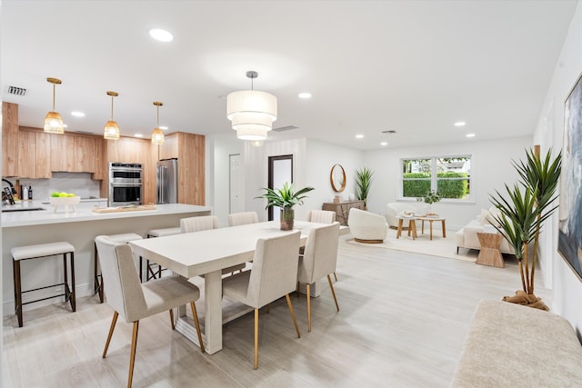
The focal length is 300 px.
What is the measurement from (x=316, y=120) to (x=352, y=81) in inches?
73.6

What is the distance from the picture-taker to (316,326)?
2707 millimetres

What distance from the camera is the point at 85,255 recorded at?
135 inches

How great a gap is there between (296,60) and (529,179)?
7.07 ft

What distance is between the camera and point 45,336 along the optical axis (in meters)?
2.52

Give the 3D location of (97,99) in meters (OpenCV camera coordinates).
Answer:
(-2.46, -1.20, 3.87)

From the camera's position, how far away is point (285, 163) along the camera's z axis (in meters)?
7.44

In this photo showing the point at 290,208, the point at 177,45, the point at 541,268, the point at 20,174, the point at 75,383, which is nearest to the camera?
the point at 75,383

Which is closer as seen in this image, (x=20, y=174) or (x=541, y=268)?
(x=541, y=268)

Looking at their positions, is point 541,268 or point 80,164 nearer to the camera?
point 541,268

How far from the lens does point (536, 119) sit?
16.5ft

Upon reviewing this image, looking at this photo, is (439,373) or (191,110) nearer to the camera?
(439,373)

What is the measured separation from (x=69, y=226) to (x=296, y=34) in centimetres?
306

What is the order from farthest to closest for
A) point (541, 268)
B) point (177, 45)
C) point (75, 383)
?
point (541, 268), point (177, 45), point (75, 383)

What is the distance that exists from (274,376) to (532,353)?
1473 mm

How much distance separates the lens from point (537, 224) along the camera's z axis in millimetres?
2361

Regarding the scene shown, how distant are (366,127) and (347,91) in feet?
7.50

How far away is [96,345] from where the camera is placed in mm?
2387

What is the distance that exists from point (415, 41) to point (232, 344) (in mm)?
2796

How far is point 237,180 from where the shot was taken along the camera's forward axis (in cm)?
830

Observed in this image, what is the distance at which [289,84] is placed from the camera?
11.0 feet

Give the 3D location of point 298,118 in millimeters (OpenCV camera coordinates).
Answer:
(126, -1229, 4957)

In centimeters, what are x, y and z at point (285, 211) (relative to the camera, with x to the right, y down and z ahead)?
(-7, 19, 338)
